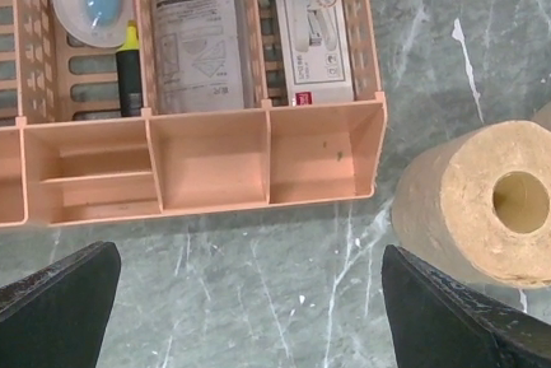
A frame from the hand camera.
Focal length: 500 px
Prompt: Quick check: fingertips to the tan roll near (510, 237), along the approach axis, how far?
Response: It's 11.0 cm.

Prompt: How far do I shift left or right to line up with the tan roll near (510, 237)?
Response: 15.8 cm right.

